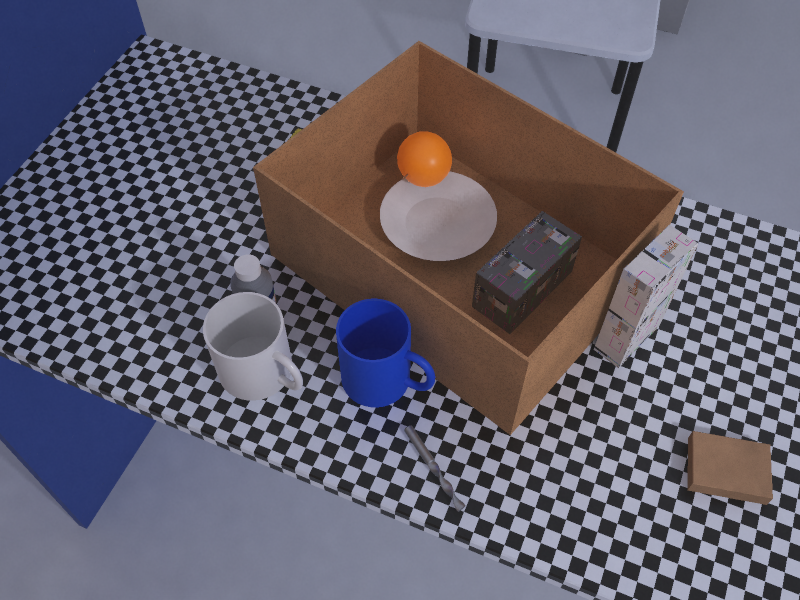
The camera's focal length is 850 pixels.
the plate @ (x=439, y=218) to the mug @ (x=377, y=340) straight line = 0.220 m
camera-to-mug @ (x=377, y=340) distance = 1.038 m
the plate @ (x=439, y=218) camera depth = 1.164 m
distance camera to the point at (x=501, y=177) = 1.185 m
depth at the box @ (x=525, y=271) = 1.025 m
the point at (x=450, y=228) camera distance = 1.154 m
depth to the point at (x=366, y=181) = 1.206 m
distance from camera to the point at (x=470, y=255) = 1.133 m
